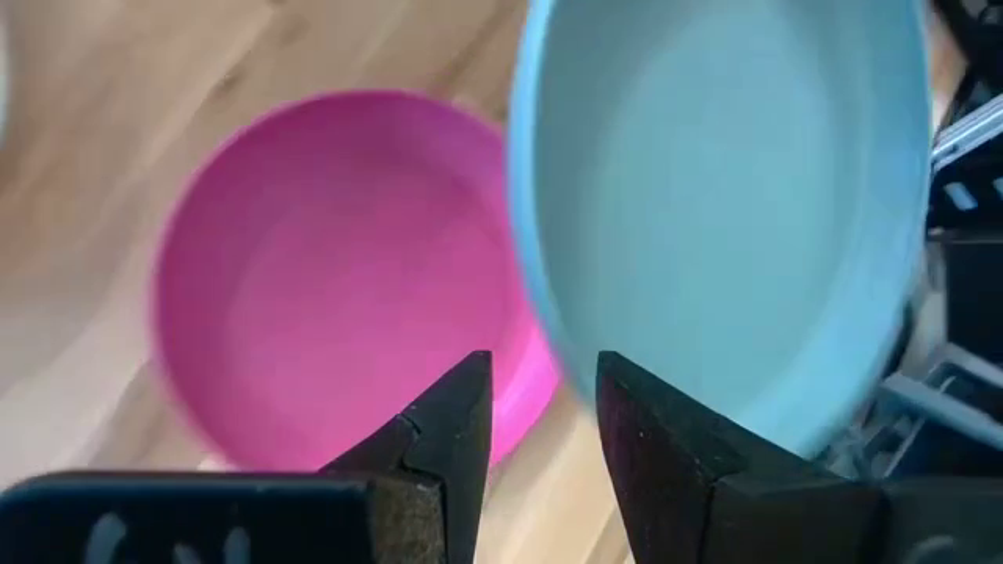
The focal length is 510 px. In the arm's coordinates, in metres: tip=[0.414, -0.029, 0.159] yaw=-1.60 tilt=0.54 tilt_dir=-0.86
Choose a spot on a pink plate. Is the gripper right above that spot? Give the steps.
Pink plate: at (331, 282)
Where the gripper would land: (396, 326)
Gap right in the image ≈ -0.033 m
Gap up in the image ≈ 0.022 m
Image right, in the arm's axes = (cos(yaw), sin(yaw)) = (cos(-1.60), sin(-1.60)) = (-0.029, -1.000)
Image up, in the arm's axes = (-sin(yaw), cos(yaw)) = (1.000, -0.029)
Move = gap right · image right + gap up · image up = -0.033 · (-0.029, -1.000) + 0.022 · (1.000, -0.029) = (0.023, 0.032) m
Target = tip + move = (0.414, -0.029) + (0.023, 0.032) = (0.437, 0.003) m
Distance to move = √(0.023² + 0.032²) = 0.039 m
Lined up (within 0.02 m)? 0.039 ≥ 0.02, so no
